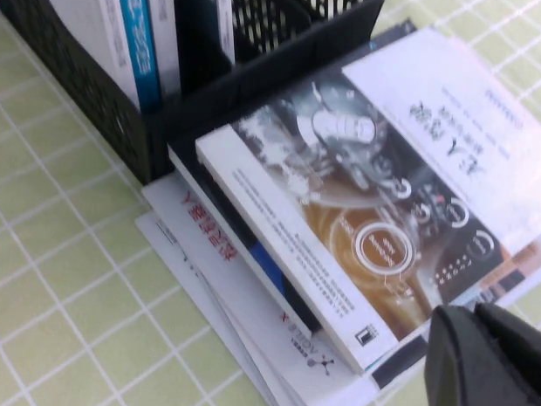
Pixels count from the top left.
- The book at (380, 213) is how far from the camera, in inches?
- 14.5 inches
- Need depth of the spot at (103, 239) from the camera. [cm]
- 42.5 centimetres
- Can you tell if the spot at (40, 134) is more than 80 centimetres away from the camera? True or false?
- False
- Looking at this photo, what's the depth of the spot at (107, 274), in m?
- 0.411 metres
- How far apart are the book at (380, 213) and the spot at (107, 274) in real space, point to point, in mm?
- 212 millimetres
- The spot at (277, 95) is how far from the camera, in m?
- 0.417 metres
